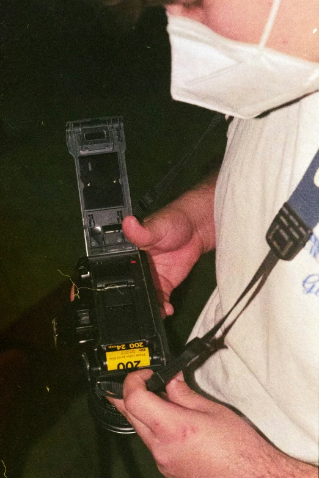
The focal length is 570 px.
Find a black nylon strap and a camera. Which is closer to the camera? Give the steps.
Black nylon strap: pixel (198, 342), depth ≈ 41.9 cm
Camera: pixel (110, 273), depth ≈ 48.8 cm
Comparison: 41.9 < 48.8
Answer: black nylon strap
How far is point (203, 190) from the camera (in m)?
0.578
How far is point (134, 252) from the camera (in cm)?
51.0
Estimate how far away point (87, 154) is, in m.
0.517
